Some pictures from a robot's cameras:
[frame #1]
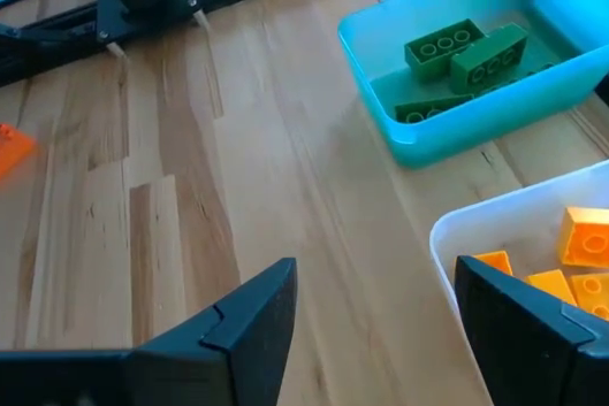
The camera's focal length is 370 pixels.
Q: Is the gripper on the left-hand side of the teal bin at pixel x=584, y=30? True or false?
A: true
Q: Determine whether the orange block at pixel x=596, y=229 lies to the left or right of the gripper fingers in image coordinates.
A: right
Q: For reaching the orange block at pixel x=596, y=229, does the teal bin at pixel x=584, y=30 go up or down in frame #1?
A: down
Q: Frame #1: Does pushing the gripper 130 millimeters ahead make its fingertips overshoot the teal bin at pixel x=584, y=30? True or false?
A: false
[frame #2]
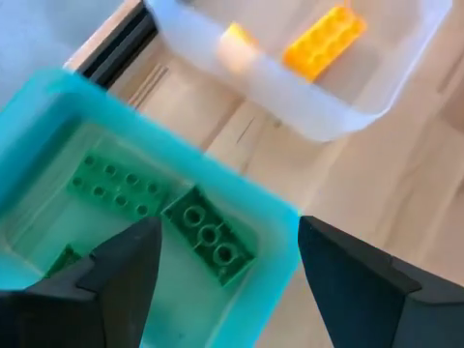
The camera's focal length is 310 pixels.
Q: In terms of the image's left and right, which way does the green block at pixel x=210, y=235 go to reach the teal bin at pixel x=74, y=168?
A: left
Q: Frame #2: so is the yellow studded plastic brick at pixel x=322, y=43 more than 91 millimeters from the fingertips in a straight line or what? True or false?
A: true
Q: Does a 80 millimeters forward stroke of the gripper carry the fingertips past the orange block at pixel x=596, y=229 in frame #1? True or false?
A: false
